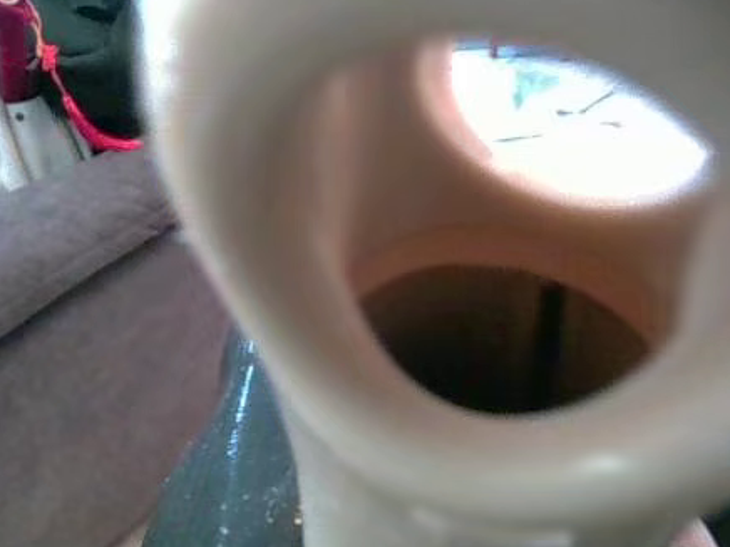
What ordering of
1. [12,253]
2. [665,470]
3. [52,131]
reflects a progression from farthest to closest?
[52,131]
[12,253]
[665,470]

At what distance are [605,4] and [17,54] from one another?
0.829m

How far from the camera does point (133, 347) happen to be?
78.3 centimetres

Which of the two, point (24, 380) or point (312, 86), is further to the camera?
point (24, 380)

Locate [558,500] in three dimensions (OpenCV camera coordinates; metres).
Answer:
(0.012, 0.014, 0.042)

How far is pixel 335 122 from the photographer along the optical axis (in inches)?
1.99

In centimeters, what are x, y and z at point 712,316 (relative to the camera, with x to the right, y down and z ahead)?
(2.5, 0.3, 4.9)

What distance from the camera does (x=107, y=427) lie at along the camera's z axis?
2.559 ft

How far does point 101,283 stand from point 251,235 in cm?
73.2

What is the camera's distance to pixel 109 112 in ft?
2.716

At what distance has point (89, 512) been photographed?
2.639 ft

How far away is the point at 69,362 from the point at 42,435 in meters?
0.084

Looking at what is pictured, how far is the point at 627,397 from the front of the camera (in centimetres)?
4.7

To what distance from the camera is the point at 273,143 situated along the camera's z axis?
0.046 meters

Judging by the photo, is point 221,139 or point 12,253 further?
point 12,253

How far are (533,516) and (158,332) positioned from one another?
0.814m

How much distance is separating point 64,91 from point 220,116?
83.5 centimetres

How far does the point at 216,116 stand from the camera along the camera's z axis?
4.5cm

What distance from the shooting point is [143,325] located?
788 mm

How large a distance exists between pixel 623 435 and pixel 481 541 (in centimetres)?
1.2

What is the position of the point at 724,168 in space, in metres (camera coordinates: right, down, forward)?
(0.025, -0.007, 0.049)

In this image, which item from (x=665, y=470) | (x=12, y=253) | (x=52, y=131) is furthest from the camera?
(x=52, y=131)

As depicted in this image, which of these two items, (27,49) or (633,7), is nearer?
(633,7)
